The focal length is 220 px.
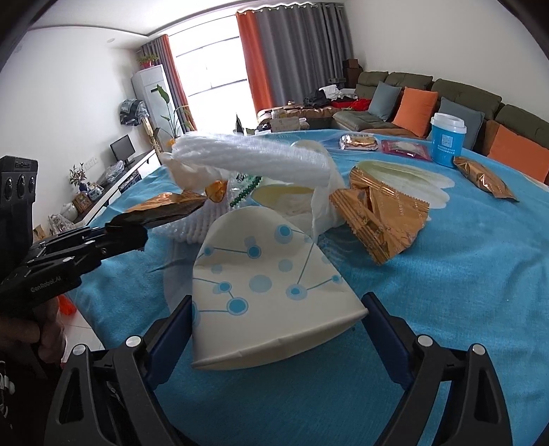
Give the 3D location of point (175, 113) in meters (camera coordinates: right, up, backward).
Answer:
(-1.758, 1.998, -3.244)

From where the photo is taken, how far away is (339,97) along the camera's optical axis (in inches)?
104.10

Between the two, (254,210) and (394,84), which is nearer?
(254,210)

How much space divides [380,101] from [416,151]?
7.212ft

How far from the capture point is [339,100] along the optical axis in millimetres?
2595

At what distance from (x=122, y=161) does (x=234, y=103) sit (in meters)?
2.446

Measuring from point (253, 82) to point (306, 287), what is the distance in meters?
4.128

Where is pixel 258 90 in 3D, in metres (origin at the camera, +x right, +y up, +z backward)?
(-0.290, 2.407, -3.406)

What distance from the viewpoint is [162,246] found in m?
0.210

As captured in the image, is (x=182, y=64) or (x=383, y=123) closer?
(x=383, y=123)

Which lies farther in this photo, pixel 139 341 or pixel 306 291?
pixel 306 291

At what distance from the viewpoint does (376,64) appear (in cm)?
239.0

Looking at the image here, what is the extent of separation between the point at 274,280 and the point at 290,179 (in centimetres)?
8.0

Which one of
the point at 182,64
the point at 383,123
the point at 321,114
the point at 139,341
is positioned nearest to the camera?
the point at 139,341

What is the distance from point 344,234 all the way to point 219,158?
117 millimetres

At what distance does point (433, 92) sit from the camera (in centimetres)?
118.3

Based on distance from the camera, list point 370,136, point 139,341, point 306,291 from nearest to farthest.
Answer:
point 139,341
point 306,291
point 370,136

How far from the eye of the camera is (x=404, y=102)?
1534 millimetres

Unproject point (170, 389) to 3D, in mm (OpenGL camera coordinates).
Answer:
(-65, -101, -93)

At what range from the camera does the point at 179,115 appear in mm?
3350

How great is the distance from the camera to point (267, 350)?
78 millimetres

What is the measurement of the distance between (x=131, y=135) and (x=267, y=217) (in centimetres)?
369.4

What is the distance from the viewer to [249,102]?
3.742 m
